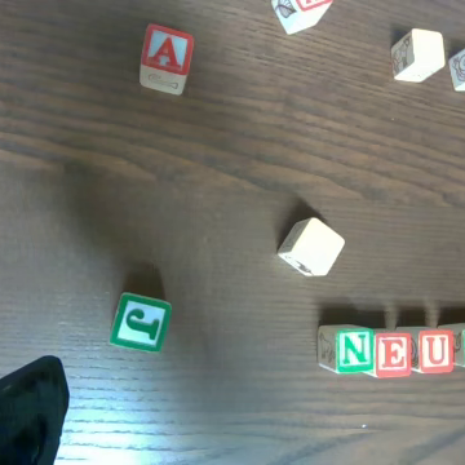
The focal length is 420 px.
Work out whether, in its camera frame, the gripper shifts up or down to point straight at the pale-sided cube at (x=417, y=52).
Answer:
up
The green cube at (x=142, y=315), relative to the gripper: left side or right side?
Answer:
left
Looking down from my wrist, is the pale-sided cube at (x=417, y=52) off to my left? Return a boolean.
Answer:
false
